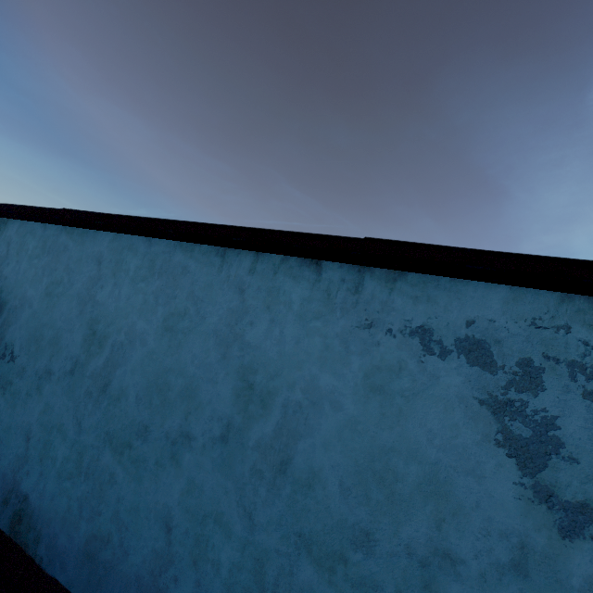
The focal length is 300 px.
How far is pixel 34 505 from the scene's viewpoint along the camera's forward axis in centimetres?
359

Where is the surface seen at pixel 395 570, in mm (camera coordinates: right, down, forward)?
(755, 2094, 2268)

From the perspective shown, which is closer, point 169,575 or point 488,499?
point 488,499

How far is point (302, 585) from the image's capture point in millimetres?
2445

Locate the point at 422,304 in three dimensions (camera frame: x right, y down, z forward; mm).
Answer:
(1155, 72, 2707)

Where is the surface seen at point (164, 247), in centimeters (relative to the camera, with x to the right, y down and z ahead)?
(-178, -66, 400)

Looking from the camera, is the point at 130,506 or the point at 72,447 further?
the point at 72,447

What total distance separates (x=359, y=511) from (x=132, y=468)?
2.48 meters

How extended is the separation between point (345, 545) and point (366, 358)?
1.52 metres

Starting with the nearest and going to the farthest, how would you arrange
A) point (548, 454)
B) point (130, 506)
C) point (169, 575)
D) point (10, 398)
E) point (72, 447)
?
point (548, 454), point (169, 575), point (130, 506), point (72, 447), point (10, 398)

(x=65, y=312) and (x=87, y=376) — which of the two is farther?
(x=65, y=312)

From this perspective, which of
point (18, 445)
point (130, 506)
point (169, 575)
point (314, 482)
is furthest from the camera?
point (18, 445)

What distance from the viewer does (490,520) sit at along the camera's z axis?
2158 mm

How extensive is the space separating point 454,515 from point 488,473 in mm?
412

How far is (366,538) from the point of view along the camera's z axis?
2.38m

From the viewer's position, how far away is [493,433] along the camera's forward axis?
2.29 m

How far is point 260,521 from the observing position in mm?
2682

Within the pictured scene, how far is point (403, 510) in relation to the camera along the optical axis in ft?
7.71

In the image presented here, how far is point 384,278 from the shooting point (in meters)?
2.89

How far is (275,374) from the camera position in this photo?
300 cm

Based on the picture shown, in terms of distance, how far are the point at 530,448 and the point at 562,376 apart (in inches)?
23.4

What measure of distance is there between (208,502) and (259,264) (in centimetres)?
247

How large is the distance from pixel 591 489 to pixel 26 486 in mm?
5750
